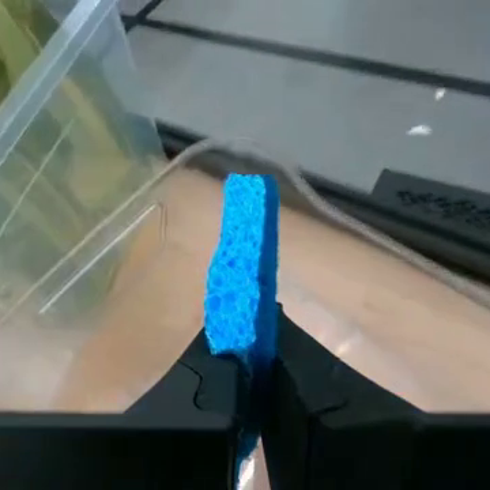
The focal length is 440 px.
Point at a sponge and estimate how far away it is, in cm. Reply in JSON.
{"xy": [242, 270], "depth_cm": 8.7}
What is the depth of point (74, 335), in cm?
29.0
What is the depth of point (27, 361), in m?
0.289
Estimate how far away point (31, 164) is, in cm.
20.5
